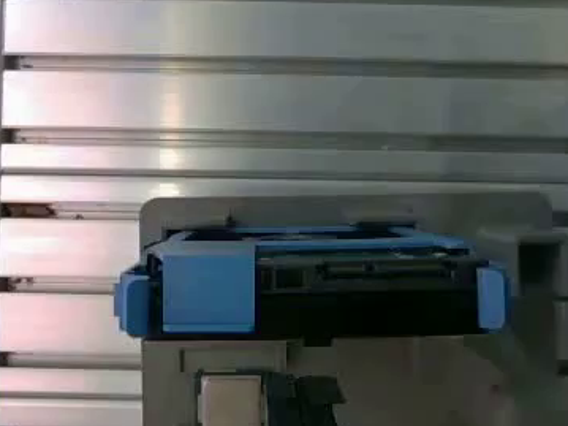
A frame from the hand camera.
| estimated depth of point (535, 56) (cm) | 34.1 |
| estimated depth of point (196, 37) (cm) | 33.3 |
| estimated depth of point (95, 303) (cm) | 33.6 |
| estimated depth of point (143, 417) (cm) | 33.3 |
| estimated depth of point (304, 371) (cm) | 33.2 |
| estimated depth of point (26, 108) (cm) | 33.1 |
| dist point (143, 417) to point (535, 56) (cm) | 28.5 |
